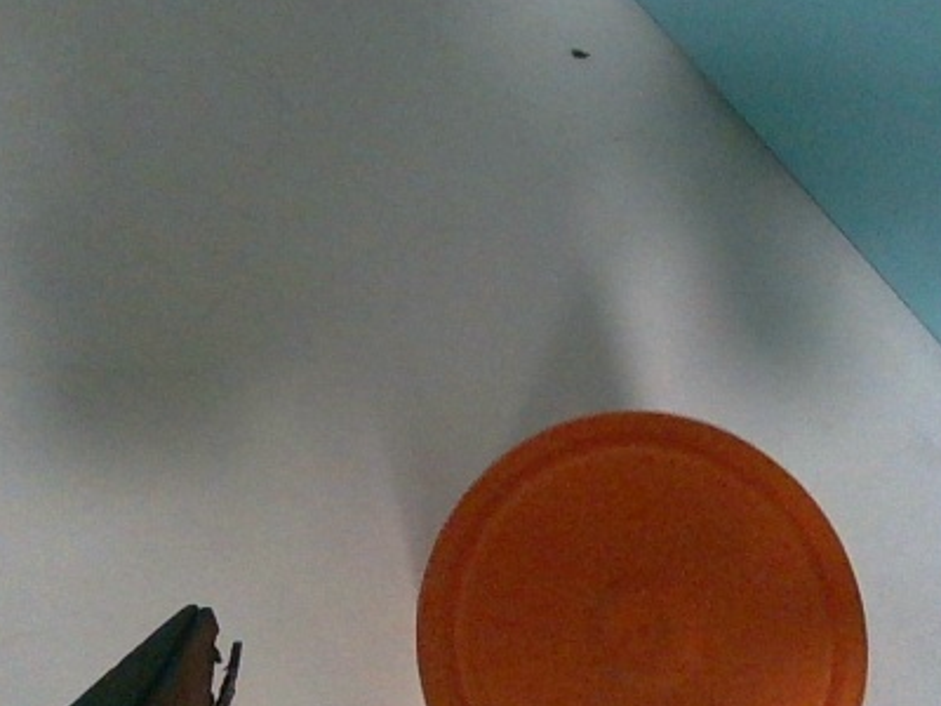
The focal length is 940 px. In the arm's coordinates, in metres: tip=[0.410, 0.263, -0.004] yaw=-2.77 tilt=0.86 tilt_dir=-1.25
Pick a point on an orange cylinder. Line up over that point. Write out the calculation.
Orange cylinder: pixel (643, 643)
Where the gripper would land: (556, 614)
Gap right in the picture ≈ 0.006 m
Gap up in the picture ≈ -0.003 m
Picture right, in the arm's axes = (cos(yaw), sin(yaw)) = (cos(-2.77), sin(-2.77)) = (-0.932, -0.363)
Picture up, in the arm's axes = (-sin(yaw), cos(yaw)) = (0.363, -0.932)
Move = gap right × picture right + gap up × picture up = 0.006 × (-0.932, -0.363) + (-0.003) × (0.363, -0.932) = (-0.007, 0.001) m
New position = tip + move = (0.410, 0.263) + (-0.007, 0.001) = (0.403, 0.264) m
Length of the move = √((-0.007)² + 0.001²) = 0.007 m
Lined up before the move (within 0.02 m)? 0.007 < 0.02, so yes
